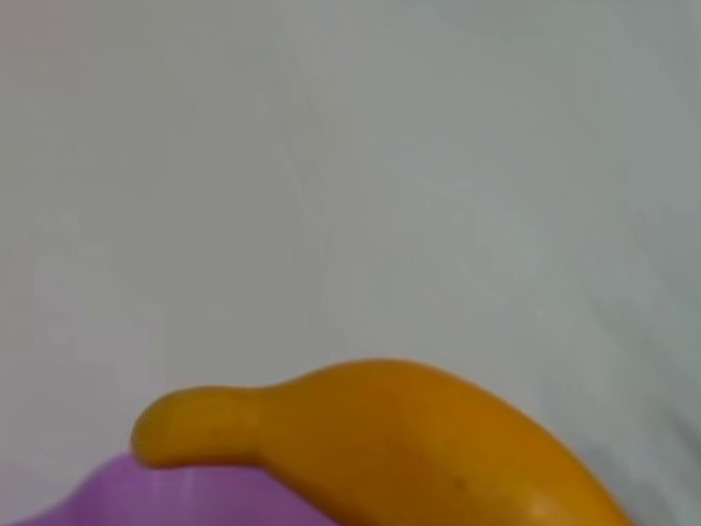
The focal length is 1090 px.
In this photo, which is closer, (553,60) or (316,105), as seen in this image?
(316,105)

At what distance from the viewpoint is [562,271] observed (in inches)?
20.26

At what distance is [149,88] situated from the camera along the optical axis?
0.458m

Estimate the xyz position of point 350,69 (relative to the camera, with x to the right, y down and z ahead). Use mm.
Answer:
(0, -94, 536)

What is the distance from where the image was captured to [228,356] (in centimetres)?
39.0

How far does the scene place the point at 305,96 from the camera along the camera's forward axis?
1.659 ft

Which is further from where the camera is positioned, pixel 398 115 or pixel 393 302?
pixel 398 115

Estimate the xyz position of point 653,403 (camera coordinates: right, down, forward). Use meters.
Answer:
(0.136, 0.063, 0.490)

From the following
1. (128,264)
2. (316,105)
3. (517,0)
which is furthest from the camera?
(517,0)

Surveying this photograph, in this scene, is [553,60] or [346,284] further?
[553,60]

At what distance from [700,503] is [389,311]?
0.159 meters

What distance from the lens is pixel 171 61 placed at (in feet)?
1.560

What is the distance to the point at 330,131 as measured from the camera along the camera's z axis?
1.631 ft

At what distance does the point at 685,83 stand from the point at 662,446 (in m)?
0.300

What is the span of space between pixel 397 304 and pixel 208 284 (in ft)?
0.274

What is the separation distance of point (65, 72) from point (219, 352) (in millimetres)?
137

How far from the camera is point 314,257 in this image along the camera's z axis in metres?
0.442

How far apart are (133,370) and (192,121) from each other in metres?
0.131

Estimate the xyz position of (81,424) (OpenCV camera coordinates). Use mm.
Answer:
(-85, 51, 347)

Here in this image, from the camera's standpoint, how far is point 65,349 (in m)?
0.361

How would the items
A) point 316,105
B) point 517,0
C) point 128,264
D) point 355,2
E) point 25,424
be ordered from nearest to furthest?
point 25,424
point 128,264
point 316,105
point 355,2
point 517,0

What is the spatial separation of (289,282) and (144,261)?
0.192 feet

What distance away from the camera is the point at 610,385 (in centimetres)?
48.3
